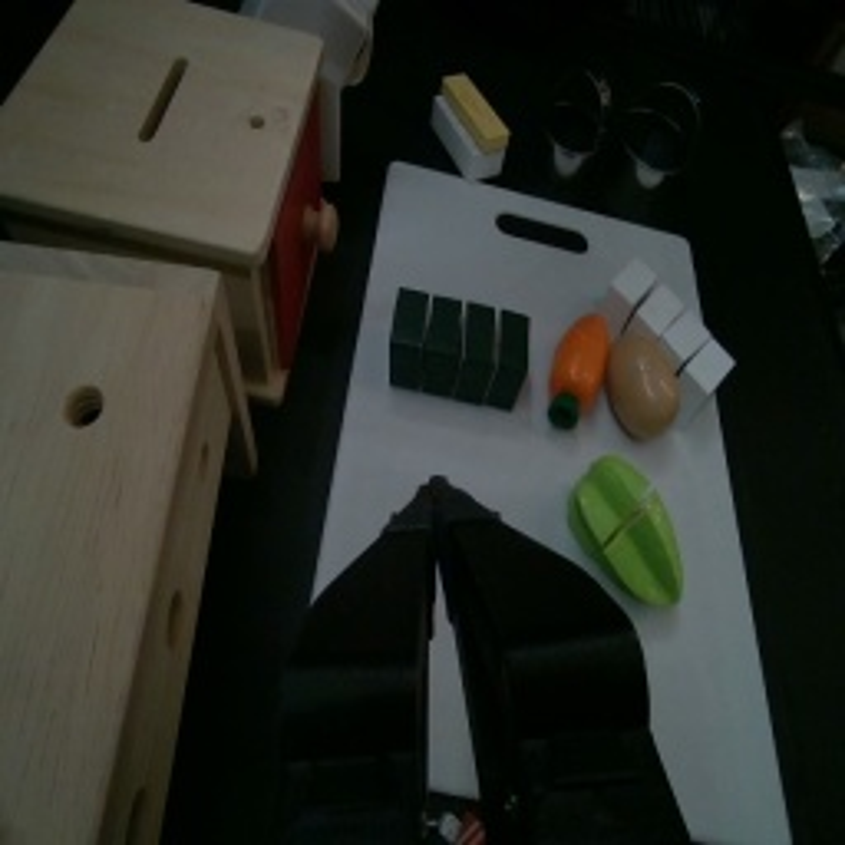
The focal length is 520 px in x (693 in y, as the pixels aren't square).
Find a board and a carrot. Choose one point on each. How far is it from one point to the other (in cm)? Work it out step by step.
Board: pixel (496, 430), depth ≈ 33.7 cm
Carrot: pixel (579, 364), depth ≈ 32.6 cm
Offset across the image ≈ 6.0 cm
Depth offset = 33.7 - 32.6 = 1.1 cm
Straight-line distance = √(offset across the image² + depth offset²) = √(6.0² + 1.1²) = 6.1 cm
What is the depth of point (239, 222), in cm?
24.7
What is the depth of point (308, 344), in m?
0.346
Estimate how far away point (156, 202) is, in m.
0.245
